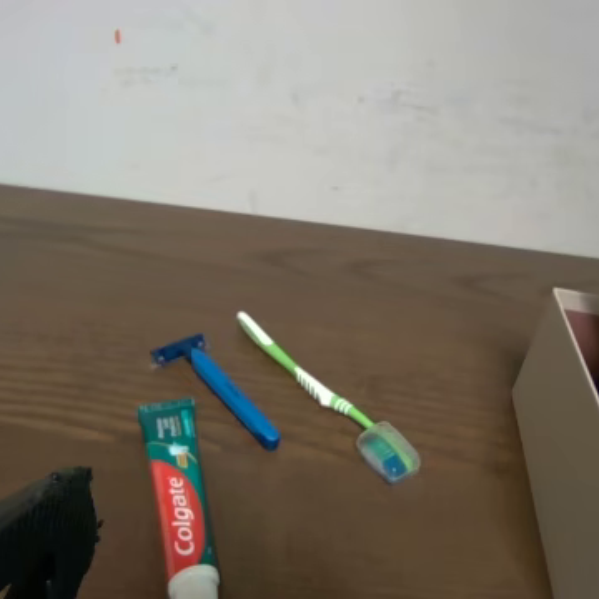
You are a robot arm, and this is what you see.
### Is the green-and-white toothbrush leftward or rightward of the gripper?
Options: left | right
right

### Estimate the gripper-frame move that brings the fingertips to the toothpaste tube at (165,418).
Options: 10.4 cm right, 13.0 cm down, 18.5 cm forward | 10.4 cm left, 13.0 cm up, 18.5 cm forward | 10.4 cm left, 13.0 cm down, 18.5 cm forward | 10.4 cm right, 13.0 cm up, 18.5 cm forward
10.4 cm left, 13.0 cm down, 18.5 cm forward

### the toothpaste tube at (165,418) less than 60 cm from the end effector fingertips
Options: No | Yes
Yes

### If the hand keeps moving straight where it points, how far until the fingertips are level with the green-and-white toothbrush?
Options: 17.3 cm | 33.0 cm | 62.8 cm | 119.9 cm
17.3 cm

